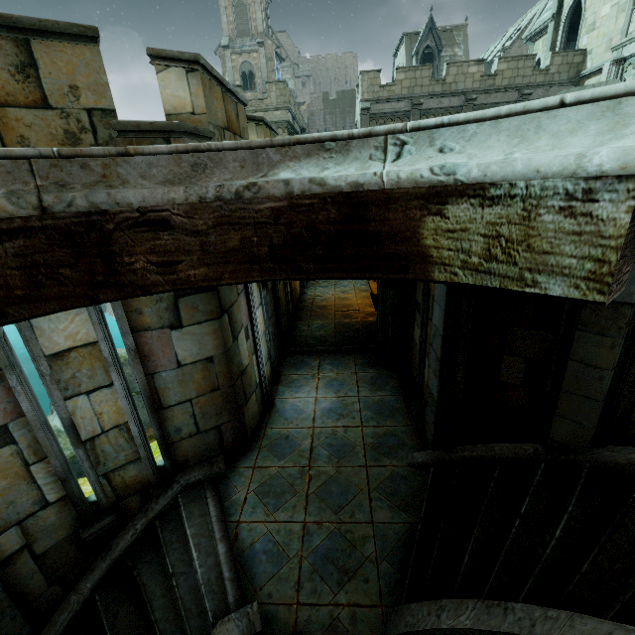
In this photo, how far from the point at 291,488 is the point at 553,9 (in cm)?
3157

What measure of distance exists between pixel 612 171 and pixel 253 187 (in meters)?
1.29

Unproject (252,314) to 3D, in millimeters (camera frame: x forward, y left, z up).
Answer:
(5871, 1202, 64)

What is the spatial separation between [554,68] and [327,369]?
937 inches

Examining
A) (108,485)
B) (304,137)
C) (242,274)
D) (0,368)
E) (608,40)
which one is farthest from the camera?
(608,40)

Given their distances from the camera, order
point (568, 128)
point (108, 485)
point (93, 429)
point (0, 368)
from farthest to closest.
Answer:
point (108, 485)
point (93, 429)
point (0, 368)
point (568, 128)

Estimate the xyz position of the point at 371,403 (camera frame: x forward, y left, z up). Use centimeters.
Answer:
(670, -114, -181)

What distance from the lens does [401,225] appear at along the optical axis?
1.43m

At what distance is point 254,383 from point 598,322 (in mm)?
5004

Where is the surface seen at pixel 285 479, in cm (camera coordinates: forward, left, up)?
(509, 52, -260)

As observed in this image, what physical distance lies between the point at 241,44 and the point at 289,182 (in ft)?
158

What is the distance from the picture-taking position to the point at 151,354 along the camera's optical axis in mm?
4344

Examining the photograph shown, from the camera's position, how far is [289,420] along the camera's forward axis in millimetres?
6395

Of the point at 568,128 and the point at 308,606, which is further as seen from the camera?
the point at 308,606

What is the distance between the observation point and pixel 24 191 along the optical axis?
1.28 meters

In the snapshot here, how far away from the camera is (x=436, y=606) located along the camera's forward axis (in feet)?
9.64

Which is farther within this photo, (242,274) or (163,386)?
(163,386)

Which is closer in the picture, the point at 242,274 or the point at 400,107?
the point at 242,274

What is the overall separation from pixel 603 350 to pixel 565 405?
78cm

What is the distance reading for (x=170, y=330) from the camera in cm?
436

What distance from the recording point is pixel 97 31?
3.11 meters

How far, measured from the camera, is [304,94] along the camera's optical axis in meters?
65.8

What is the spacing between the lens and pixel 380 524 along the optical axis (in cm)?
432
